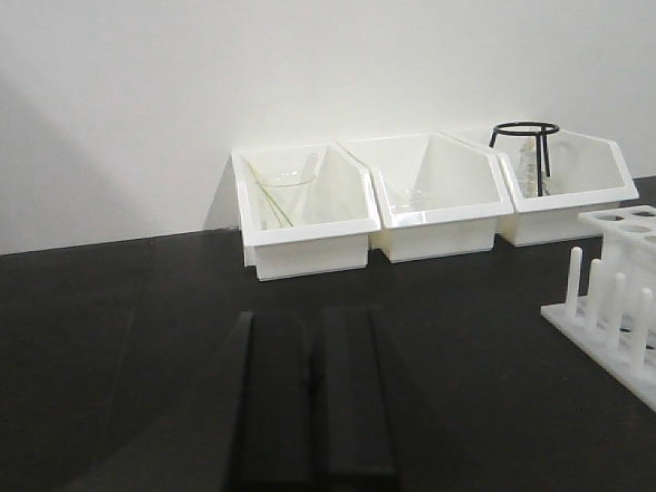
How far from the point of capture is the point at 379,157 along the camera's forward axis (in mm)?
823

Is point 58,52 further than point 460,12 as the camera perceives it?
No

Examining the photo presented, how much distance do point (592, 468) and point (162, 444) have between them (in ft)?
1.164

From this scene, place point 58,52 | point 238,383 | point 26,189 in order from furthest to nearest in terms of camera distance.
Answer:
point 26,189
point 58,52
point 238,383

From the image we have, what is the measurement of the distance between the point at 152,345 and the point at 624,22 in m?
0.812

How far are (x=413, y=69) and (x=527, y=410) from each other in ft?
1.759

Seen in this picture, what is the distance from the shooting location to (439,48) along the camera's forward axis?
789 mm

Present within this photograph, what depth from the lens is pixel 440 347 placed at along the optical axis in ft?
1.599

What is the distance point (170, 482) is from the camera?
0.063 metres

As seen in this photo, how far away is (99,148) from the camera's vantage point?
29.12 inches

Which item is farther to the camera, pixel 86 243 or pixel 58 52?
pixel 86 243

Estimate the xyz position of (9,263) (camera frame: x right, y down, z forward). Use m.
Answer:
(-0.425, 0.024, 0.727)

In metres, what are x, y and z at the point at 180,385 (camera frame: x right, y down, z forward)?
(-0.121, 0.114, 0.455)

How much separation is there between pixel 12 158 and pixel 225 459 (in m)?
0.782

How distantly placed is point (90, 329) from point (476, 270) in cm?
41.5

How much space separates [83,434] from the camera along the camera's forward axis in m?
0.407

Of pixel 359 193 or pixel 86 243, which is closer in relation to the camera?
pixel 359 193

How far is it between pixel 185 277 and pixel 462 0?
53.9 cm

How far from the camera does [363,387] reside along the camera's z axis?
0.089 meters

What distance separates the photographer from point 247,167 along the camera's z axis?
703mm

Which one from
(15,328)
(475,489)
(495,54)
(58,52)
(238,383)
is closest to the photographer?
(475,489)

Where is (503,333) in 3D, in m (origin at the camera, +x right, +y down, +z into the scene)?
(0.156, 0.077, 0.503)

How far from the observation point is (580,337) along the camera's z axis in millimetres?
481
